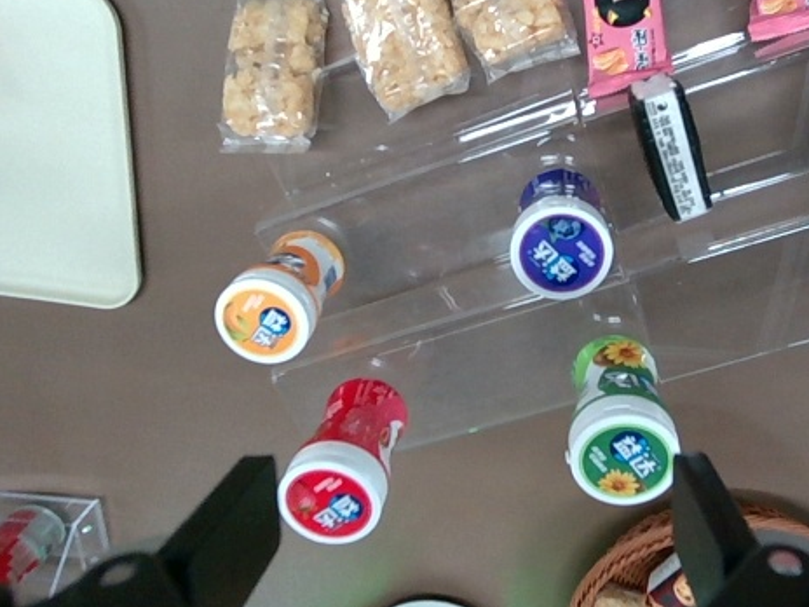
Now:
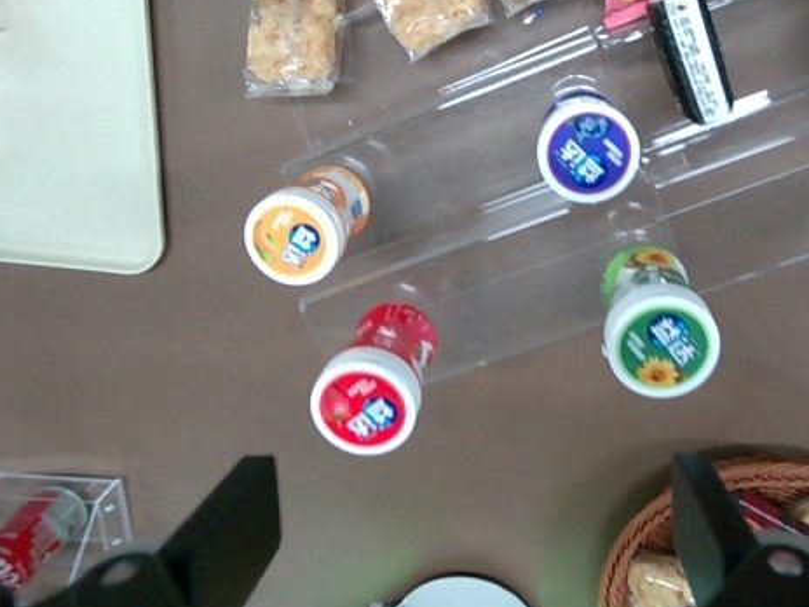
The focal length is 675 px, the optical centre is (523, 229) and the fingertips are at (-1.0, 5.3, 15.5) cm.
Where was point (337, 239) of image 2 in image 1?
[308, 322]
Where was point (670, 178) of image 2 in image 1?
[644, 266]
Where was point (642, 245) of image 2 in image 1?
[613, 333]
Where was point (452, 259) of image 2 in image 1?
[424, 336]
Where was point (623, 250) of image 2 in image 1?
[594, 338]
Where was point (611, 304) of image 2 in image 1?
[578, 403]
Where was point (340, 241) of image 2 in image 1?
[311, 322]
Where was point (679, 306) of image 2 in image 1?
[642, 425]
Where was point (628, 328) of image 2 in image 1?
[591, 443]
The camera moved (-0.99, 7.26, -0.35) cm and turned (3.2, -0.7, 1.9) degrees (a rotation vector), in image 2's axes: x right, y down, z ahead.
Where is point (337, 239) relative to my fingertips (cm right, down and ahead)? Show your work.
Match in image 1: (308, 322)
Lens distortion: small
Corrected for the turn = (308, 322) rotated by (-3.2, 0.7, -1.9) degrees = (319, 367)
Parallax in y = 367 − 239 = 128 px
Pixels from centre = 367 − 229 = 138 px
Depth = (focal length × move down − pixels from centre × move ahead) ÷ parallax = (675 × 7.26 − 138 × (-0.35)) ÷ 128 = (4900.5 − (-48.3)) ÷ 128 = 4948.8 ÷ 128 = 38.7 cm
Right of the camera = (x − centre x) × depth ÷ focal length = (337 − 523) × 38.7 ÷ 675 = -10.7 cm
Down from the camera = (y − centre y) × depth ÷ focal length = (239 − 229) × 38.7 ÷ 675 = 0.6 cm
Offset = (right, down, depth) − fingertips = (-10.7, 0.6, 38.7) − (-1.0, 5.3, 15.5) = (-9.7, -4.7, 23.2) cm
Between the fingers? no
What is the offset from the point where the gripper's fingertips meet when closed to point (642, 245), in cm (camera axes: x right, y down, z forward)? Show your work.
Match in image 1: (613, 333)
Lens distortion: small
Corrected for the turn = (613, 333) rotated by (-3.2, 0.7, -1.9) degrees = (626, 369)
Parallax in y = 369 − 245 = 124 px
Pixels from centre = 369 − 229 = 140 px
Depth = (focal length × move down − pixels from centre × move ahead) ÷ parallax = (675 × 7.26 − 140 × (-0.35)) ÷ 124 = (4900.5 − (-49)) ÷ 124 = 4949.5 ÷ 124 = 39.9 cm
Right of the camera = (x − centre x) × depth ÷ focal length = (642 − 523) × 39.9 ÷ 675 = 7.0 cm
Down from the camera = (y − centre y) × depth ÷ focal length = (245 − 229) × 39.9 ÷ 675 = 0.9 cm
Offset = (right, down, depth) − fingertips = (7.0, 0.9, 39.9) − (-1.0, 5.3, 15.5) = (8.0, -4.4, 24.4) cm
Between the fingers? no
